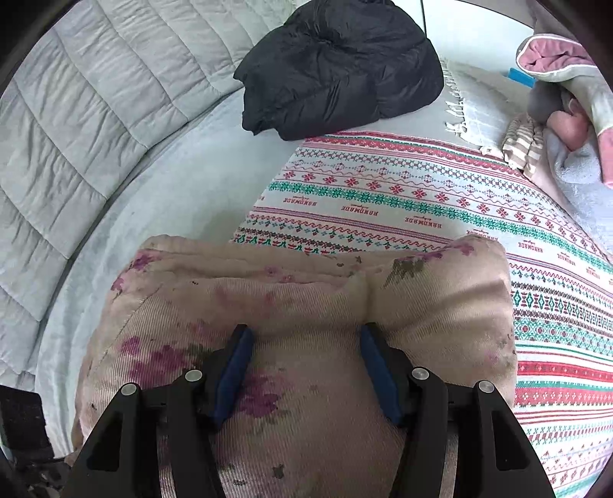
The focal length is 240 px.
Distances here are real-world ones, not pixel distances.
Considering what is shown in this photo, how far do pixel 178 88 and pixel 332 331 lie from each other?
63.7cm

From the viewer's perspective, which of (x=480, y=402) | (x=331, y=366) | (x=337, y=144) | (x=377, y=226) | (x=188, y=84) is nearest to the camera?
(x=480, y=402)

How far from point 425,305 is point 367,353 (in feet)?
0.13

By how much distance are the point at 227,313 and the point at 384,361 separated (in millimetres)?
84

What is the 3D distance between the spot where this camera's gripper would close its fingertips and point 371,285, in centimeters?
4.4

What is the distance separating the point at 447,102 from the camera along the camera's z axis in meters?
0.33

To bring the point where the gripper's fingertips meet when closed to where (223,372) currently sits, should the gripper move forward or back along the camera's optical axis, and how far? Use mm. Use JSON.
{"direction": "back", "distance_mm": 52}

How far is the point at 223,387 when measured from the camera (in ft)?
0.24

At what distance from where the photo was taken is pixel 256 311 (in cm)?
12.4

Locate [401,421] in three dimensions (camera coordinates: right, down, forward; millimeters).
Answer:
(29, 48, 58)

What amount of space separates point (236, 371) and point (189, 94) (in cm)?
64.5

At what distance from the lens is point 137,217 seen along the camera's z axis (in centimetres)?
29.4

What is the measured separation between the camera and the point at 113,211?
33.3 centimetres

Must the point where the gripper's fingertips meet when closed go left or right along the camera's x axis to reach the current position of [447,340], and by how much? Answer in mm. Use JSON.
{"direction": "right", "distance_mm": 69}

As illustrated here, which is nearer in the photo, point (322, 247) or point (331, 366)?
point (331, 366)

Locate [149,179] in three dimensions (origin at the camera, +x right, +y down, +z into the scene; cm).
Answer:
(-29.5, -16.4, 34.3)

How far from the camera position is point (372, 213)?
0.23 meters

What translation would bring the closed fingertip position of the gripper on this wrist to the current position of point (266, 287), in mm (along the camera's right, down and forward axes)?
(-25, -25, 1)

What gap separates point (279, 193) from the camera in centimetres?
27.5

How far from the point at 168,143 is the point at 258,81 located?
0.954ft

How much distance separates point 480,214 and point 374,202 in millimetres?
124

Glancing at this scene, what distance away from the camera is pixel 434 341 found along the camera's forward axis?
103mm

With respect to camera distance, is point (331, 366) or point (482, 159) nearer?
point (331, 366)

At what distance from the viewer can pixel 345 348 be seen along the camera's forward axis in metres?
0.11

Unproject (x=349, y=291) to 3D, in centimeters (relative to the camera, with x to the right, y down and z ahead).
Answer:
(2.3, 1.3, 12.8)

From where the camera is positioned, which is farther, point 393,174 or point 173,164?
point 173,164

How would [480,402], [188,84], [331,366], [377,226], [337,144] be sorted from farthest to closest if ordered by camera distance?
[188,84]
[337,144]
[377,226]
[331,366]
[480,402]
